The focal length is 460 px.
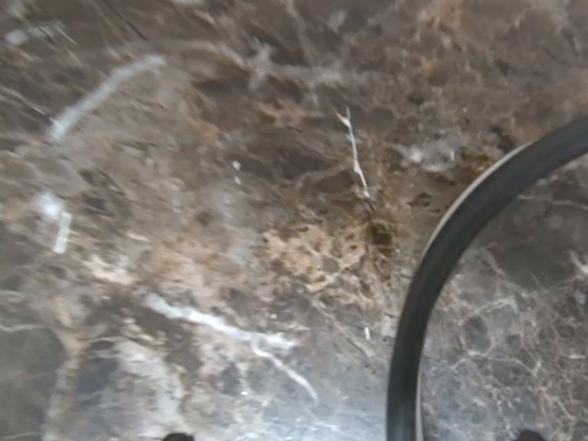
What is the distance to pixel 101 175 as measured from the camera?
0.490 feet

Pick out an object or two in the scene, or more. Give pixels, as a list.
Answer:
- headband [408, 323]

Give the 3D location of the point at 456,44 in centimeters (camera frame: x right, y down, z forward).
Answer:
(4.8, -4.9, 12.9)

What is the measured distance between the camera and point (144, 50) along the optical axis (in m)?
0.143

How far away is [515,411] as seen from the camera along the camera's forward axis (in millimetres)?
138

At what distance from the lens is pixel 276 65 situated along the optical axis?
13.8cm

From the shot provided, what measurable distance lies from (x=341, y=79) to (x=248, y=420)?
104 millimetres

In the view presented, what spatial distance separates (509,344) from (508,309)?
0.034 ft

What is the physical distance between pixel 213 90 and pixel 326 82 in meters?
0.034

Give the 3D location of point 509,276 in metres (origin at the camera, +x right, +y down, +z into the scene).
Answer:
(0.066, 0.016, 0.134)

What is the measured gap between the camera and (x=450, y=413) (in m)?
0.142

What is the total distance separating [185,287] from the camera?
0.149 metres

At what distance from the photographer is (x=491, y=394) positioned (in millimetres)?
139

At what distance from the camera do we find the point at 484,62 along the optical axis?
0.422 ft

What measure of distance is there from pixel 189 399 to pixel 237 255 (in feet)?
0.151
